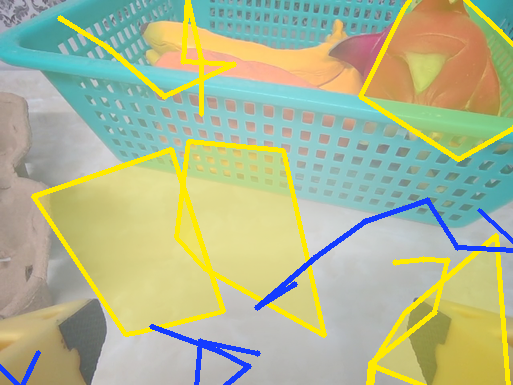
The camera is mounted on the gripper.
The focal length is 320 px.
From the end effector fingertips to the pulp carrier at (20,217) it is 18.1 cm.
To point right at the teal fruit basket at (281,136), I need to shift 1.4 cm right and 2.3 cm up.
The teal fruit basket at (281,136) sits 18.5 cm from the camera.
